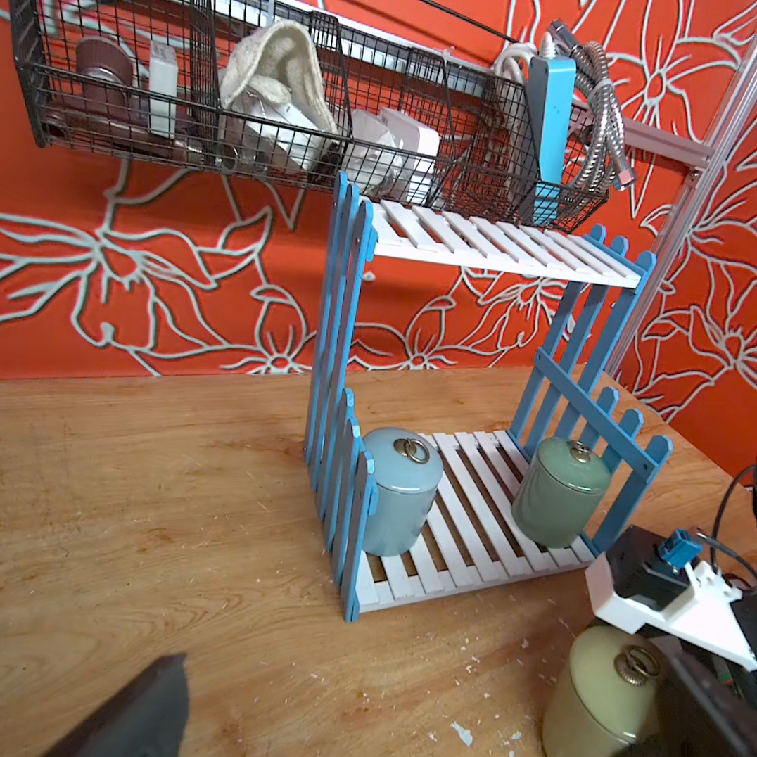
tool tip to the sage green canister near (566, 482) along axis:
33cm.
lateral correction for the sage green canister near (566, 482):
Right.
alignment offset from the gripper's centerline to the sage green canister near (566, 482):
Right: 15cm; down: 18cm.
